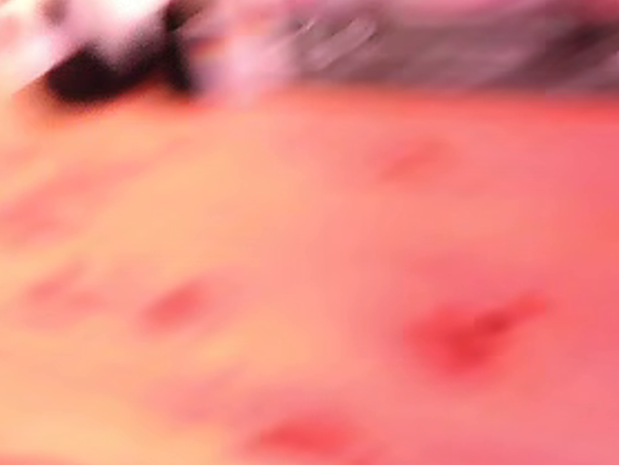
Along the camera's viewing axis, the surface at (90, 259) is 19.6 inches out.
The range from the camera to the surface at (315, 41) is 22.3 inches.
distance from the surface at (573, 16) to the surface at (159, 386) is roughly 10.7 inches
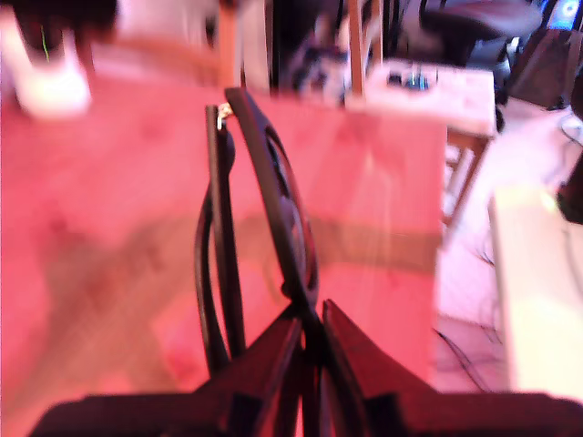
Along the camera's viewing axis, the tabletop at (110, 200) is 15.5 inches out.
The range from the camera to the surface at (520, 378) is 10.0 inches.
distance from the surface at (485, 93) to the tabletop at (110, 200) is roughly 52.6 inches
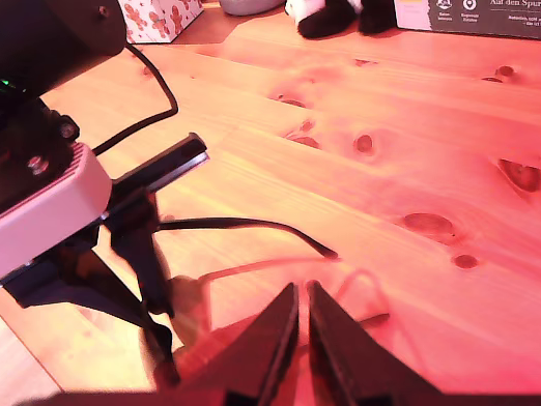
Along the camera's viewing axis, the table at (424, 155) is 15.0 inches out.
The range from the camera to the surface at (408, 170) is 14.8 inches.
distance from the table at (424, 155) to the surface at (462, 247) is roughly 3.9 inches
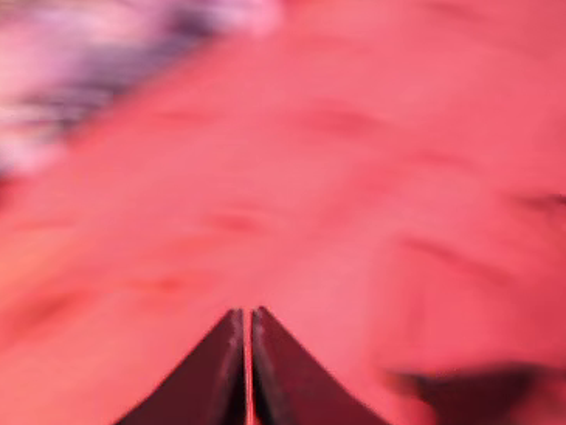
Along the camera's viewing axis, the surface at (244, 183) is 19.1 inches out.
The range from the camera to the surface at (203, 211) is 18.3 inches.
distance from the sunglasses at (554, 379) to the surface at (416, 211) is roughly 5.3 inches
